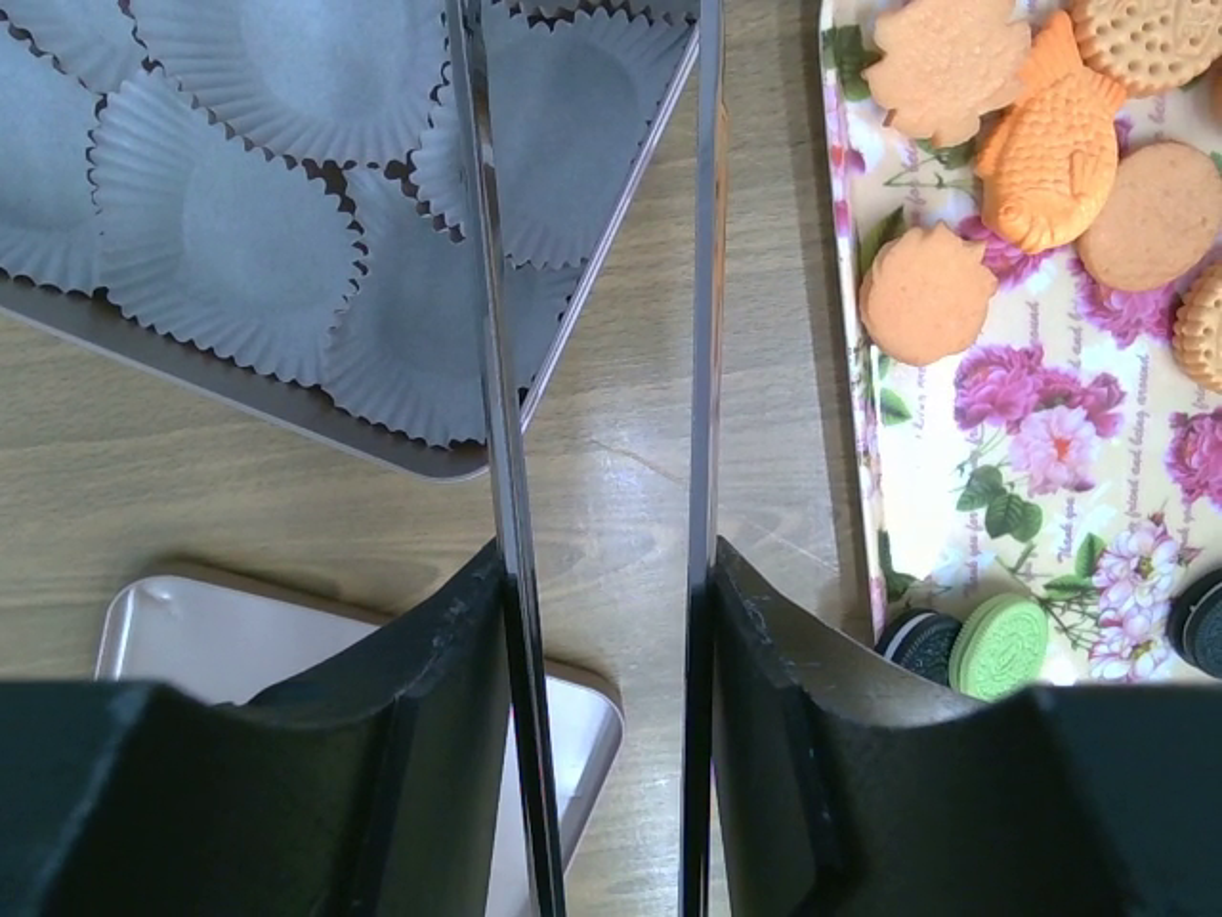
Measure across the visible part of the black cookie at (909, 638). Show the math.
Actual size ~ 2.4 cm
Edge pixels: (884, 630), (949, 651)
Size in the image = sqrt((949 - 884)**2 + (651 - 630)**2) = 68 px
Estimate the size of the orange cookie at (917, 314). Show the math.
Actual size ~ 3.9 cm
Edge pixels: (896, 358), (956, 237)
Size in the image = sqrt((956 - 896)**2 + (358 - 237)**2) = 135 px
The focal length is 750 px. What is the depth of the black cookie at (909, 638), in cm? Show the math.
Depth = focal length * actual size / size in the image = 750 * 2.4 / 68 = 26.5 cm
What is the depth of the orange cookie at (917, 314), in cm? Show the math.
Depth = focal length * actual size / size in the image = 750 * 3.9 / 135 = 21.7 cm
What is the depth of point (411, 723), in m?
0.07
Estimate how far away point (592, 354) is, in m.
0.24
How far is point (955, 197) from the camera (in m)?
0.23
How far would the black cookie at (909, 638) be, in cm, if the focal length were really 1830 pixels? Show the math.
Depth = focal length * actual size / size in the image = 1830 * 2.4 / 68 = 64.6 cm
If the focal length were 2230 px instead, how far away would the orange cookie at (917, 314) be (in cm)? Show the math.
Depth = focal length * actual size / size in the image = 2230 * 3.9 / 135 = 64.4 cm
